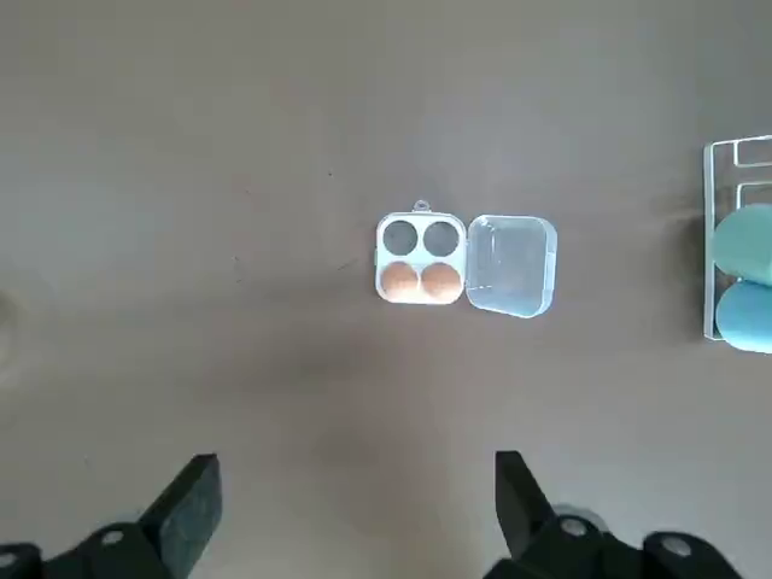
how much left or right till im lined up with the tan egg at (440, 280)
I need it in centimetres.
That's 6.7 centimetres to the right.

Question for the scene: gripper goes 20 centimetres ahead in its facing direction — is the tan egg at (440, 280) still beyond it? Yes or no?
Yes.

